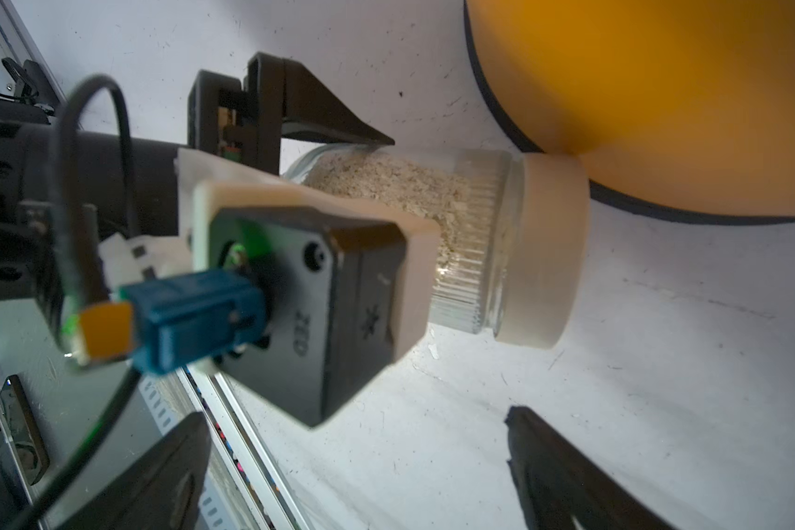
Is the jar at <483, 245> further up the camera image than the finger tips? Yes.
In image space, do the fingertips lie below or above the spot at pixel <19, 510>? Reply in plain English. The fingertips appear above the spot at pixel <19, 510> in the picture.
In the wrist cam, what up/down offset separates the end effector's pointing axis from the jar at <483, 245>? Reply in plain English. Viewed through the wrist-mounted camera, the jar at <483, 245> is displaced vertically from the gripper's boresight by 3.6 centimeters up.
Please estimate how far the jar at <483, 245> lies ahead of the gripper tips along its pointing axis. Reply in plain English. The forward offset of the jar at <483, 245> from the gripper's fingertips along the gripper's pointing direction is 4.5 centimeters.
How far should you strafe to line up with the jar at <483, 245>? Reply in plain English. Lining my fingers up with the jar at <483, 245> takes a sideways move of 4.8 centimeters right.
